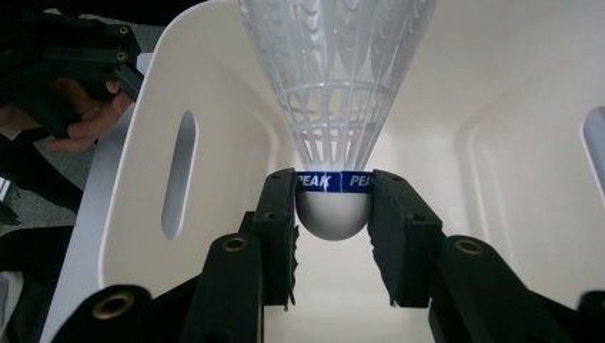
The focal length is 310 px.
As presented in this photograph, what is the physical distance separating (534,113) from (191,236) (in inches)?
10.28

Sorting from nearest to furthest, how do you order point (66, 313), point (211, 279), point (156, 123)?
point (211, 279) < point (156, 123) < point (66, 313)

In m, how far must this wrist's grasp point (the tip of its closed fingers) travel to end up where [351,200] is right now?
0.02

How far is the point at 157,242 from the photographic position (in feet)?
0.54

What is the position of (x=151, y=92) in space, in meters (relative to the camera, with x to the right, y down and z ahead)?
(-0.080, -0.043, 0.165)

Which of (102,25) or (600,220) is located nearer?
(600,220)

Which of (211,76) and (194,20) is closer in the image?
(194,20)

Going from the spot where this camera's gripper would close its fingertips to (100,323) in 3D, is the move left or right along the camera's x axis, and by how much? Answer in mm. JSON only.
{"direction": "left", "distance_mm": 43}

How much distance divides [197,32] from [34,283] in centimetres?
45.2

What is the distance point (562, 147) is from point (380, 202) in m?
0.20

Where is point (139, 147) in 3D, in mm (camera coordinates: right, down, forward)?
(-81, -12, 154)

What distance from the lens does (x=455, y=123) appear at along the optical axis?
0.934ft

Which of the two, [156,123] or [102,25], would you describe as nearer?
[156,123]

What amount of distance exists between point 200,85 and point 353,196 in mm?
156

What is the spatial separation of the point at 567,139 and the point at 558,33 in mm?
69

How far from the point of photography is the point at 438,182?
281 mm

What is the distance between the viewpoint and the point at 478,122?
0.28m

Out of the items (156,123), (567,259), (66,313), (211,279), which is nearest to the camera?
(211,279)

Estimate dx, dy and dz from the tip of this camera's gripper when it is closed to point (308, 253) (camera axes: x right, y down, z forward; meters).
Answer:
(-0.002, 0.061, 0.151)

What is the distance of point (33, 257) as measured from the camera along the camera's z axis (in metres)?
0.47

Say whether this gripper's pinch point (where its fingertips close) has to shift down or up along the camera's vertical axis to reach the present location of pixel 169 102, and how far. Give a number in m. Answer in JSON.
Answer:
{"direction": "up", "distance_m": 0.049}

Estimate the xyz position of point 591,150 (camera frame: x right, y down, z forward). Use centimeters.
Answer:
(27.0, -2.0, 28.6)

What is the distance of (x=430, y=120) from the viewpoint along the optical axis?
0.29 meters

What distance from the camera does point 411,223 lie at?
0.07 metres

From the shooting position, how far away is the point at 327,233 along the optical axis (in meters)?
0.10

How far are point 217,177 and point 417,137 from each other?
0.19m

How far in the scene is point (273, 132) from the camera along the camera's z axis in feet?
0.99
